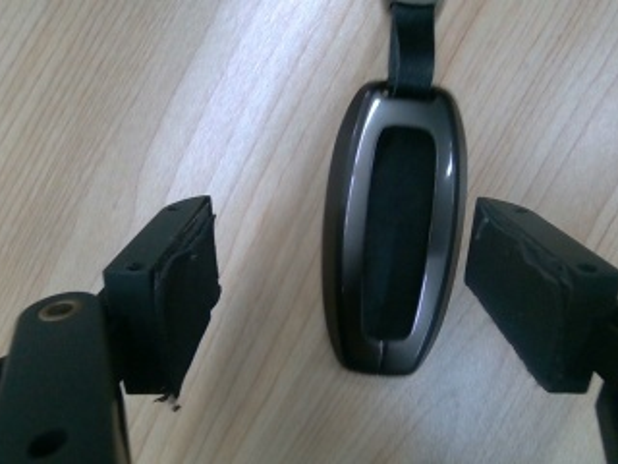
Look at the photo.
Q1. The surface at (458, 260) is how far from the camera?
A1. Close to 14.3 centimeters.

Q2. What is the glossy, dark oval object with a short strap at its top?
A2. It looks like a key fob in a shiny case.

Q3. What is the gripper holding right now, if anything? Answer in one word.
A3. Nothing

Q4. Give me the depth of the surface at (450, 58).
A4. Roughly 13.8 centimeters from the viewpoint.

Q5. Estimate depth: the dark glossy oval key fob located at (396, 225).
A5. The depth is 12.8 centimeters.

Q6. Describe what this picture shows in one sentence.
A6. Two black gripper jaws are open on either side of a glossy dark key fob with a black strap, lying on a light wood-grain surface.

